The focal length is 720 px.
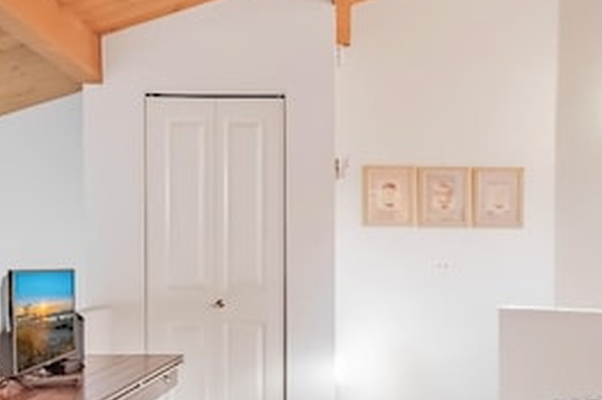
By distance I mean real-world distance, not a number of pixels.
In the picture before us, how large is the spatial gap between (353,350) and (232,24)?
80.9 inches

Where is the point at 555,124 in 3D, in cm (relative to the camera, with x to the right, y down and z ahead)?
(157, -46, 445)

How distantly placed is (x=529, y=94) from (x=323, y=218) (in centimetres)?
163

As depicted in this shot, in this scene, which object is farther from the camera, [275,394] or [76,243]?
[76,243]

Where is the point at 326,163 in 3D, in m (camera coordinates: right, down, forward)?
(0.14, -0.18, 3.90)

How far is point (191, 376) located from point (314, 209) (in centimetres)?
112

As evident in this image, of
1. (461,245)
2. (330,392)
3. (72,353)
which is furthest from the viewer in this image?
(461,245)

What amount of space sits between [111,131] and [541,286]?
107 inches

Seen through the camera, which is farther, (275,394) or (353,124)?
(353,124)

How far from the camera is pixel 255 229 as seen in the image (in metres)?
3.91

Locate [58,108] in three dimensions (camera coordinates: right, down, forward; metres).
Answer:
(-1.49, -0.55, 4.73)

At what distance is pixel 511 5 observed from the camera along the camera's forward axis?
4568 mm

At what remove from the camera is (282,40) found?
4.01 meters

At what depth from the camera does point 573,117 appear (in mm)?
4323

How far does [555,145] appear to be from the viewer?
14.6ft

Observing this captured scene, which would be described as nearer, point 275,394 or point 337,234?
point 275,394

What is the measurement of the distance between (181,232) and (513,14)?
2432 mm

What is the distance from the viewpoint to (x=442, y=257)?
177 inches

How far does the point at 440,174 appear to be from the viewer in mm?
4511

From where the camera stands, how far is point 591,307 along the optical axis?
4.15 metres

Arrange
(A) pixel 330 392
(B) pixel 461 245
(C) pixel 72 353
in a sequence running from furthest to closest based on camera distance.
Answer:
1. (B) pixel 461 245
2. (A) pixel 330 392
3. (C) pixel 72 353

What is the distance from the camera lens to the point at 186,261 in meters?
3.93

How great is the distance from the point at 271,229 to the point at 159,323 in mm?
786
